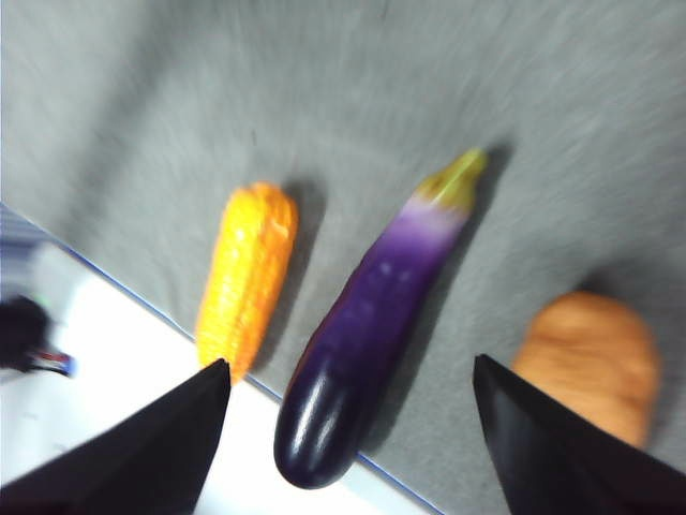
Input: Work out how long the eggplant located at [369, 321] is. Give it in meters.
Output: 0.178
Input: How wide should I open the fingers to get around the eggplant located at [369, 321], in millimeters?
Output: 42
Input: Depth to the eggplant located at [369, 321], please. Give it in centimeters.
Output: 24.9
